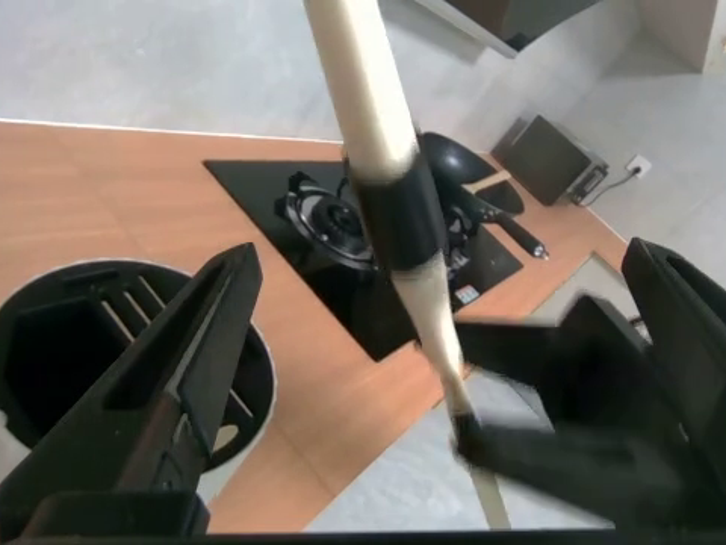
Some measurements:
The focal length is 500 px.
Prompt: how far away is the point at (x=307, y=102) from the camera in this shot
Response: Approximately 86.2 centimeters

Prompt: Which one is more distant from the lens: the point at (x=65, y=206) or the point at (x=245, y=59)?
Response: The point at (x=245, y=59)

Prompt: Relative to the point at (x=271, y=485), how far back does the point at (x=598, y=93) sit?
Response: Approximately 112.9 centimeters

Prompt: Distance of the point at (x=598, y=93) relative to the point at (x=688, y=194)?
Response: Approximately 45.0 centimeters

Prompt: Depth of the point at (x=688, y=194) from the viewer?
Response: Approximately 143.0 centimeters

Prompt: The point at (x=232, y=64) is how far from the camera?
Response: Approximately 71.6 centimeters

